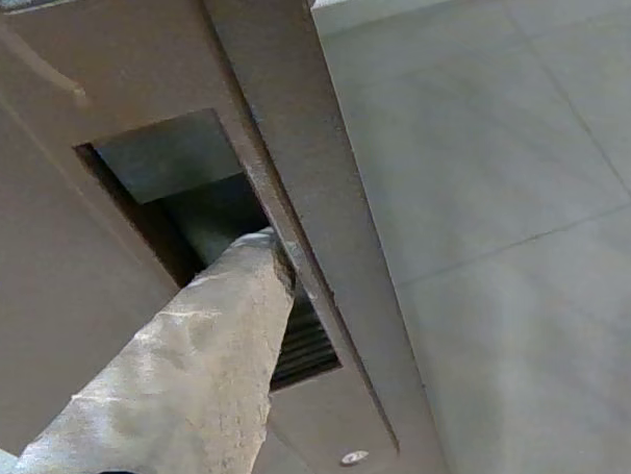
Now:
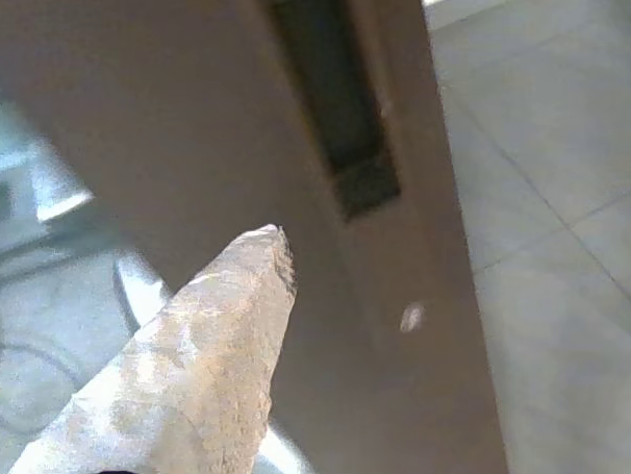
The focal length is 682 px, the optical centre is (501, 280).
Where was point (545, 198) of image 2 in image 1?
[617, 171]
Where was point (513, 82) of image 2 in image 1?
[598, 47]
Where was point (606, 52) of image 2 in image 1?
out of view
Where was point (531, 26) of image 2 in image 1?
out of view
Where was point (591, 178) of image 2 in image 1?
out of view
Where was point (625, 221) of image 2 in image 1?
out of view
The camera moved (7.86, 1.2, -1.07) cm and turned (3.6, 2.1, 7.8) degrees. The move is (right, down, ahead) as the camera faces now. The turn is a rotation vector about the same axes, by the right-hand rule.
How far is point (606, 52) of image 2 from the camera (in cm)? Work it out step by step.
In image 1: out of view, so can't triangulate
Estimated depth ≈ 186.6 cm
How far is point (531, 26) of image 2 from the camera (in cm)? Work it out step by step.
In image 1: out of view, so can't triangulate
Estimated depth ≈ 191.0 cm
